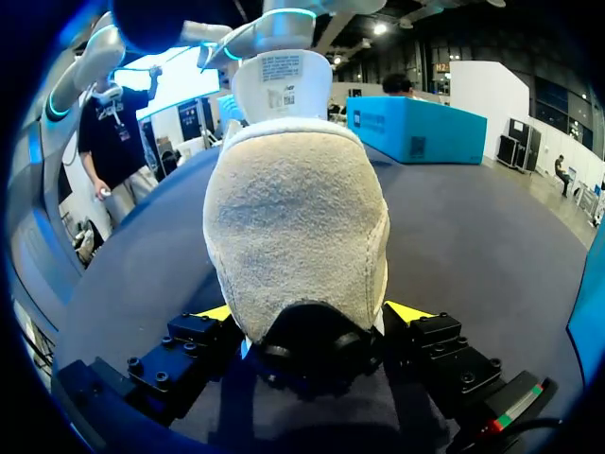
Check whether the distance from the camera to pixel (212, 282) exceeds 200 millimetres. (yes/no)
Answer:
no
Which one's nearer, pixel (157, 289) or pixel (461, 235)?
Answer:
pixel (157, 289)
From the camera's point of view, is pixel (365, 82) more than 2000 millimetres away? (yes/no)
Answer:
yes
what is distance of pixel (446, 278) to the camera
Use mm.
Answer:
140 millimetres
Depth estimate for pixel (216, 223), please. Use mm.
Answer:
68 millimetres
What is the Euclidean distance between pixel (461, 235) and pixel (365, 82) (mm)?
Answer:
7553 millimetres
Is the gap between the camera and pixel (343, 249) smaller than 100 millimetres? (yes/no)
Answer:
yes
